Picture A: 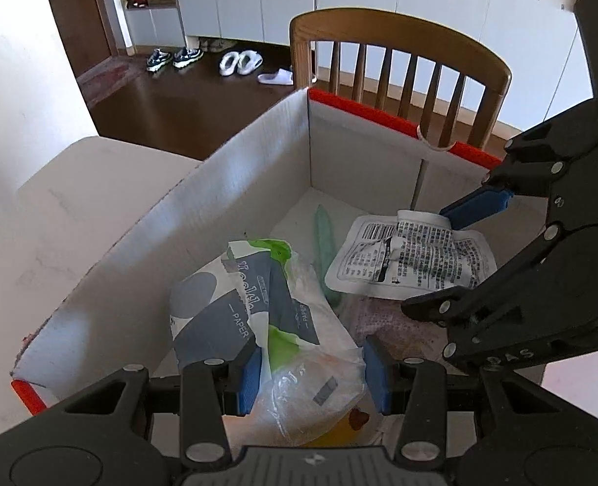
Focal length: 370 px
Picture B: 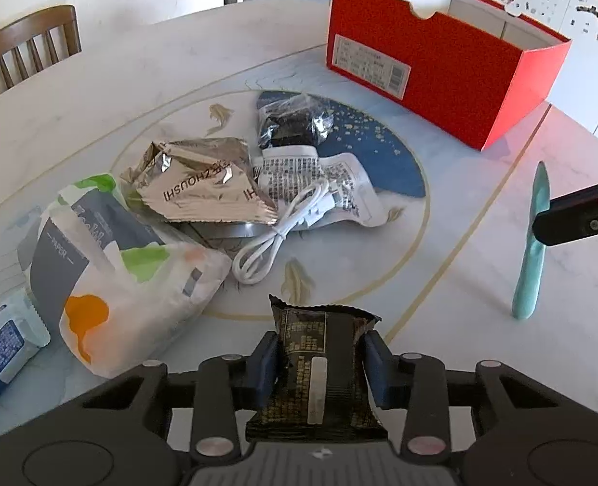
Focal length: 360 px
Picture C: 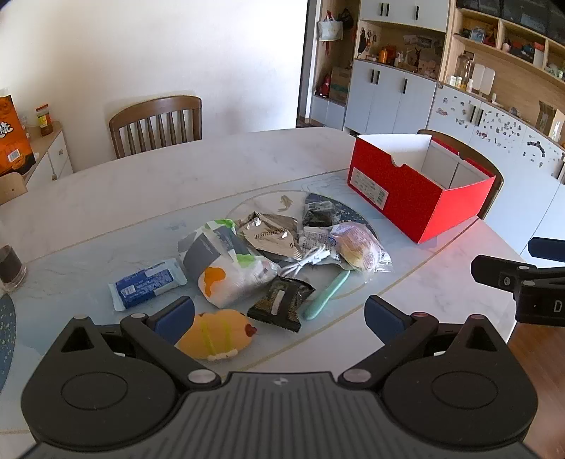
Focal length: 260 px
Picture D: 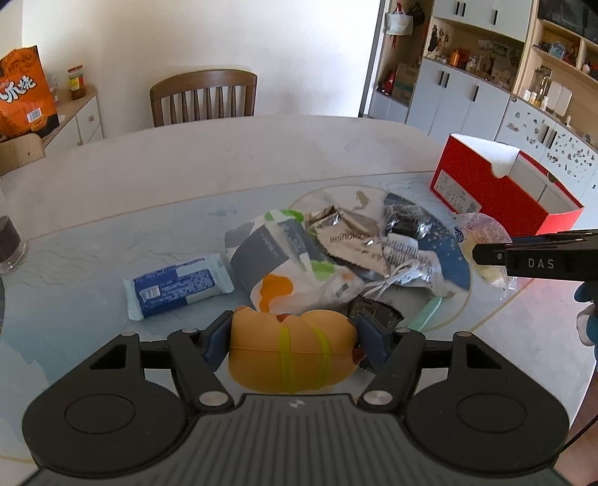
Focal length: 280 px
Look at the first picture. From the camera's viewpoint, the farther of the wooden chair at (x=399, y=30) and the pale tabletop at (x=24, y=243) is the wooden chair.
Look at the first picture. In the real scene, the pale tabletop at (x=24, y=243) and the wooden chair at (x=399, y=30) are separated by 64 cm, point to point.
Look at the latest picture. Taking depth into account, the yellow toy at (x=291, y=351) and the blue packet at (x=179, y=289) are 15 cm apart.
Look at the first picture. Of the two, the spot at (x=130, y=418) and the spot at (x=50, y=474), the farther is the spot at (x=130, y=418).
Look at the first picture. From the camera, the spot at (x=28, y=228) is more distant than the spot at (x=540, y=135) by 19 cm.
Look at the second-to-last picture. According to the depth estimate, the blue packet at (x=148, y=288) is 28 cm from the camera.
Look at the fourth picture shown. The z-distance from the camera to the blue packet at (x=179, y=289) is 22 cm.
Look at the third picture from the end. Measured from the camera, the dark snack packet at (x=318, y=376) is 11 cm away.
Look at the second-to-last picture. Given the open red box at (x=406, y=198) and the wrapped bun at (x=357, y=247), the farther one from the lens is the open red box.
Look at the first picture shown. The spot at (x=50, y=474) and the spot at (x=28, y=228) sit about 37 cm from each other.
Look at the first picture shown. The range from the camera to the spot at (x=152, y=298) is 20 cm.
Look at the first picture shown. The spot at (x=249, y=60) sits 194 cm from the camera.
